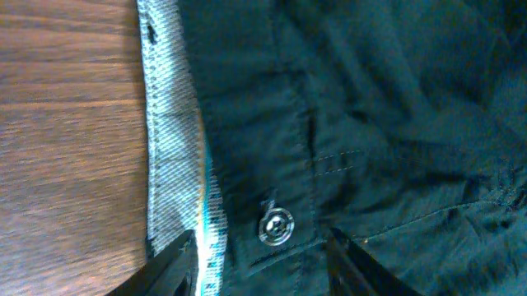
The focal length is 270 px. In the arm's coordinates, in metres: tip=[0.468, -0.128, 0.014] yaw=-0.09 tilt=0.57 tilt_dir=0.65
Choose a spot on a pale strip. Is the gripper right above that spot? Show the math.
Pale strip: pixel (168, 148)
Where the gripper would land: (249, 230)
Error right in the image: about -0.029 m
Error up in the image: about 0.034 m
Image right, in the arm's axes = (cos(yaw), sin(yaw)) = (cos(-0.09), sin(-0.09)) = (0.996, -0.090)
Image up, in the arm's axes = (-sin(yaw), cos(yaw)) = (0.090, 0.996)
Move = error right * image right + error up * image up = -0.029 * (0.996, -0.090) + 0.034 * (0.090, 0.996) = (-0.026, 0.036) m
Target = tip + move = (0.468, -0.128) + (-0.026, 0.036) = (0.442, -0.092) m
Length of the move = sqrt((-0.026)^2 + 0.036^2) = 0.044 m
Lined up (within 0.02 m)? 0.044 >= 0.02, so no
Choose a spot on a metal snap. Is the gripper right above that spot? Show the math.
Metal snap: pixel (276, 226)
Where the gripper would land: (249, 230)
Error right in the image: about 0.012 m
Error up in the image: about 0.000 m
Image right, in the arm's axes = (cos(yaw), sin(yaw)) = (cos(-0.09), sin(-0.09)) = (0.996, -0.090)
Image up, in the arm's axes = (-sin(yaw), cos(yaw)) = (0.090, 0.996)
Move = error right * image right + error up * image up = 0.012 * (0.996, -0.090) + 0.000 * (0.090, 0.996) = (0.012, -0.001) m
Target = tip + move = (0.468, -0.128) + (0.012, -0.001) = (0.480, -0.129) m
Length of the move = sqrt(0.012^2 + (-0.001)^2) = 0.012 m
Lined up (within 0.02 m)? 0.012 < 0.02, so yes
